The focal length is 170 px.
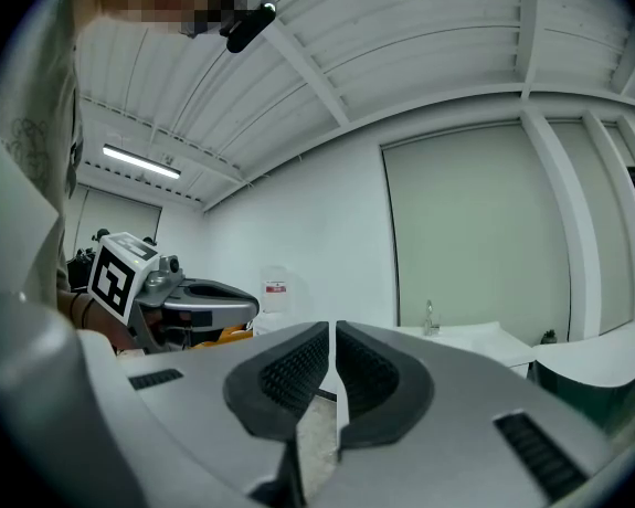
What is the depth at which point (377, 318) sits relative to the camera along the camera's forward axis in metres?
1.21

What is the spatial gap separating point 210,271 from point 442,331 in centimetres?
367.8

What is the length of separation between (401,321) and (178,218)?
177.14 inches

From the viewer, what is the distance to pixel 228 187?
2.75 metres

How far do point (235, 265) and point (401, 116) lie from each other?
9.389 feet

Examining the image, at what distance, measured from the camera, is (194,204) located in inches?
132.99

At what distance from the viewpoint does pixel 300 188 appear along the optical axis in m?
1.85

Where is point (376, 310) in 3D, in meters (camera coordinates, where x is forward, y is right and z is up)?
(1.226, 0.450, -0.449)

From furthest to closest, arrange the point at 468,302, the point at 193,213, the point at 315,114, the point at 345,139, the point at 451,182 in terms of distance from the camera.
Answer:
the point at 193,213 → the point at 345,139 → the point at 315,114 → the point at 451,182 → the point at 468,302

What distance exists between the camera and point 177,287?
0.580 feet

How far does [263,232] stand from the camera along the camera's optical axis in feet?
7.04

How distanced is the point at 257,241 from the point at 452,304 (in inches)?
87.95

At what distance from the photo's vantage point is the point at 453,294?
1.03 meters

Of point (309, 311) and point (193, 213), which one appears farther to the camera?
point (193, 213)

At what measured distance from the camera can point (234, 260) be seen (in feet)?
8.25

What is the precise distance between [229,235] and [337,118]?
2445mm

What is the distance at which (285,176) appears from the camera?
2.05m

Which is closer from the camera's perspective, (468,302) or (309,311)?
(468,302)

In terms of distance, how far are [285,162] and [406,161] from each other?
5.133ft

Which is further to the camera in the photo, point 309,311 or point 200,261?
point 200,261

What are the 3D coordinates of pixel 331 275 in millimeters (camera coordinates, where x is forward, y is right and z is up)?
(1487, 127, -194)

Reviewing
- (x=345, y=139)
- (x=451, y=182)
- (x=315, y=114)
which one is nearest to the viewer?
(x=451, y=182)

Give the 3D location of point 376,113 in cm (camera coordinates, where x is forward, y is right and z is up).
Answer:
(117.4, 52.1, 128.7)
